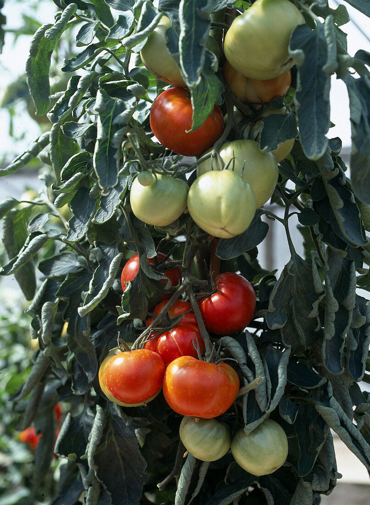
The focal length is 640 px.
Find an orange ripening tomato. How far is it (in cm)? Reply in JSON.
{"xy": [199, 387], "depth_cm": 61.8}
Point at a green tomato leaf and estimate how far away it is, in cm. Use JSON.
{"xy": [313, 86], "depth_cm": 56.4}
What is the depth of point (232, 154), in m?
0.61
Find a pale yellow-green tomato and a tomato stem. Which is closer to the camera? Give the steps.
Pale yellow-green tomato: pixel (248, 165), depth ≈ 60.6 cm
Tomato stem: pixel (199, 322), depth ≈ 66.9 cm
Compare the depths: 60.6 < 66.9
Closer: pale yellow-green tomato
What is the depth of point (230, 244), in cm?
66.0
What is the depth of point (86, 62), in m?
0.66
